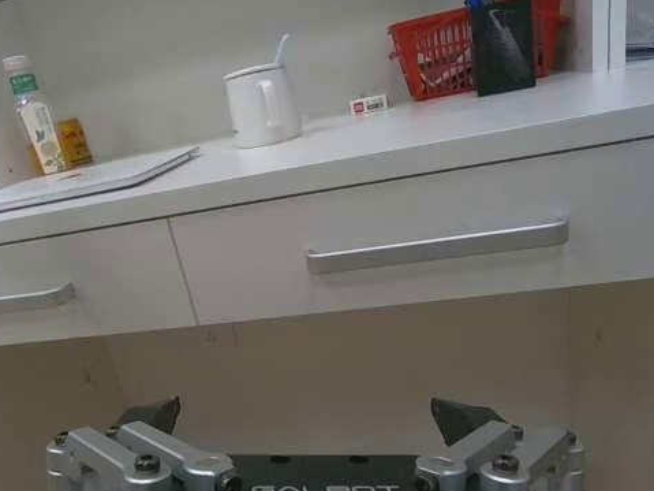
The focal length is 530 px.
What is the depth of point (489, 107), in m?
0.571
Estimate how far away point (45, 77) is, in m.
1.075
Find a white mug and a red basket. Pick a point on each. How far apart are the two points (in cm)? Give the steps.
White mug: pixel (264, 111), depth ≈ 66.3 cm
Red basket: pixel (433, 45), depth ≈ 75.8 cm
Gap in the image plane ≈ 27.1 cm
Depth gap = 75.8 - 66.3 = 9.5 cm
Total distance = √(gap in the image plane² + depth gap²) = √(27.1² + 9.5²) = 28.7 cm
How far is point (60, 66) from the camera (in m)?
1.061
